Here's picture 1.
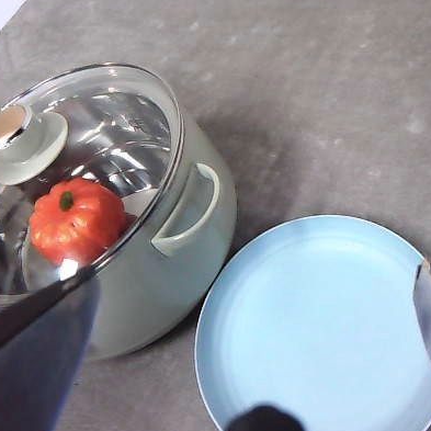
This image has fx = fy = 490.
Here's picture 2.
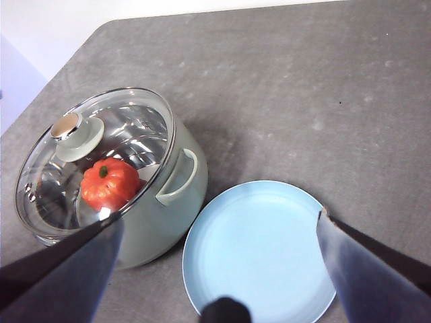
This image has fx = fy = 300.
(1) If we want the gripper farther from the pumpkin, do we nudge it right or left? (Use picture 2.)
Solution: Right
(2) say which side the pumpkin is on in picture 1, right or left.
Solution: Left
